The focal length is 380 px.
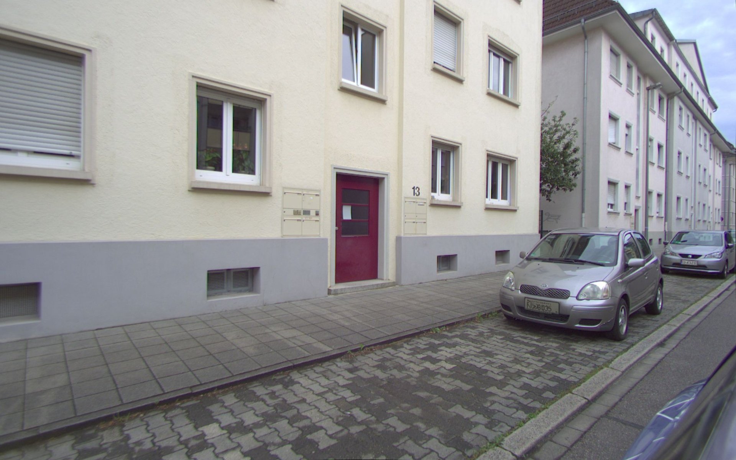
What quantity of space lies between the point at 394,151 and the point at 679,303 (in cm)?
641

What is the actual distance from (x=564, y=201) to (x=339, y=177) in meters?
14.6

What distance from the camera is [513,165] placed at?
11.6 m

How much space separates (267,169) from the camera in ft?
20.3

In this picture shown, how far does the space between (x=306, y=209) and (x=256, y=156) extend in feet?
3.90

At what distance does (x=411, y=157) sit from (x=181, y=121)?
479 centimetres

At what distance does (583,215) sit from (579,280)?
14.4 meters

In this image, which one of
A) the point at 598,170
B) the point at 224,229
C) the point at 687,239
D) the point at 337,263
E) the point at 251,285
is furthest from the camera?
the point at 598,170

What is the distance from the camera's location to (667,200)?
25113 mm

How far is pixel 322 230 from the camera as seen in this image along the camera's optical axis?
6.91 meters

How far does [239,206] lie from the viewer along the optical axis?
5.90 meters

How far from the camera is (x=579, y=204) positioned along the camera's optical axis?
1761 centimetres

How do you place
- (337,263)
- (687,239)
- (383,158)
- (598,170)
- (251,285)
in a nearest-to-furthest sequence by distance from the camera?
(251,285)
(337,263)
(383,158)
(687,239)
(598,170)

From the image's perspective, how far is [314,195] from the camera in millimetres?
6793

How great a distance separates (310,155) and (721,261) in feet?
42.2

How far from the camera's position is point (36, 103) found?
445 centimetres

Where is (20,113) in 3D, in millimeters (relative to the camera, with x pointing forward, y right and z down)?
(4336, -3910, -1231)

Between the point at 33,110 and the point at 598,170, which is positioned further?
the point at 598,170

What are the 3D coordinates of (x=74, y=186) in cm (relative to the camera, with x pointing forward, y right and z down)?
(457, -346, -46)

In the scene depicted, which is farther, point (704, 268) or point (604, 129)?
point (604, 129)

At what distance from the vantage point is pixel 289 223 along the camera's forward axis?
6.44 metres

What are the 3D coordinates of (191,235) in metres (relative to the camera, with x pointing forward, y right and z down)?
(5.45, -2.46, 0.13)

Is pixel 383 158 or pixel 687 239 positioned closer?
pixel 383 158
